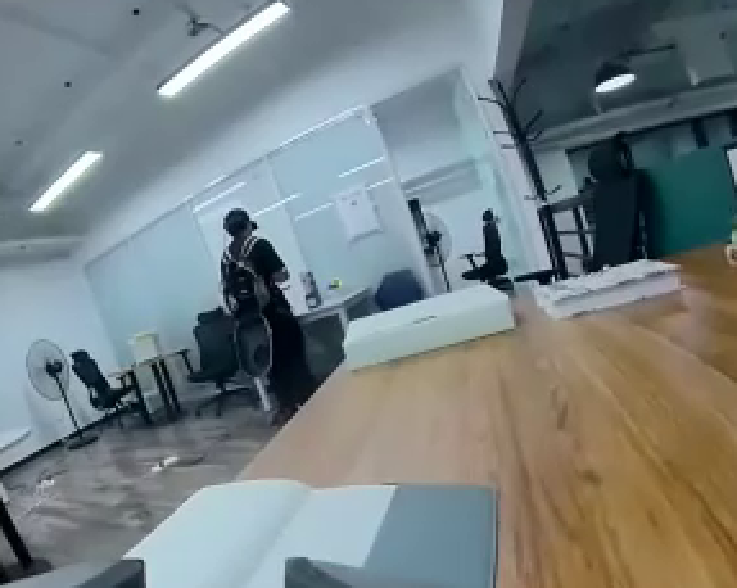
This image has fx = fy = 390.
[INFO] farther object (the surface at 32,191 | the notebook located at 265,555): The surface at 32,191.
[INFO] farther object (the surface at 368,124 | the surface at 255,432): The surface at 368,124.
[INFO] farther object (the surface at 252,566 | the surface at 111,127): The surface at 111,127.
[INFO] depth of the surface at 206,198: 405 centimetres.
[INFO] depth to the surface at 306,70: 369 centimetres.
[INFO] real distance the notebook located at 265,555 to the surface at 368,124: 393 centimetres.
